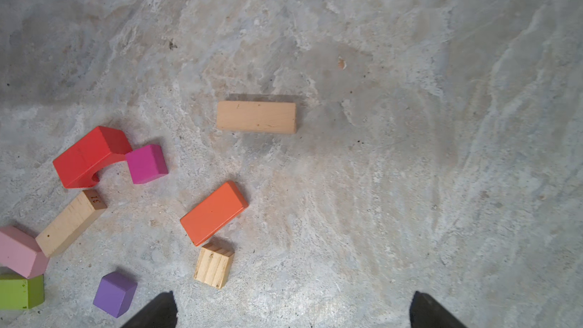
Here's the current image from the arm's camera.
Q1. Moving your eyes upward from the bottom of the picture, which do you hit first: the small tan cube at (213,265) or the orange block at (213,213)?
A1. The small tan cube.

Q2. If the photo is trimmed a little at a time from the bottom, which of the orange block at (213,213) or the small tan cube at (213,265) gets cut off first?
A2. The small tan cube.

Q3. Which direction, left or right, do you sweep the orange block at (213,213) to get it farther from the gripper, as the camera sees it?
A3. Left.

